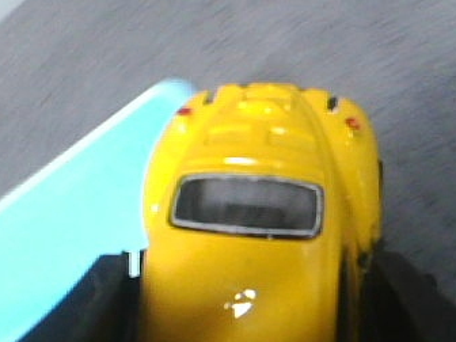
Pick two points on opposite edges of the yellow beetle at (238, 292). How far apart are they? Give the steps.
Physical size ~ 3.7 cm
Opposite edges: (143, 288), (357, 297)
Apparent size = sqrt((357 - 143)**2 + (297 - 288)**2) = 214 px
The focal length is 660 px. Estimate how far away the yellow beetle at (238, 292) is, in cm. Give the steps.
Depth = focal length * physical size / apparent size = 660 * 3.7 / 214 = 11.4 cm
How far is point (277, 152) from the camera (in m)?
0.116
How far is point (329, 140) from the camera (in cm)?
12.5
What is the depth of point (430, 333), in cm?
8.9
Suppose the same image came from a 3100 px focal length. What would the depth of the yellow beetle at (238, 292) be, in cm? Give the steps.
Depth = focal length * physical size / apparent size = 3100 * 3.7 / 214 = 53.6 cm
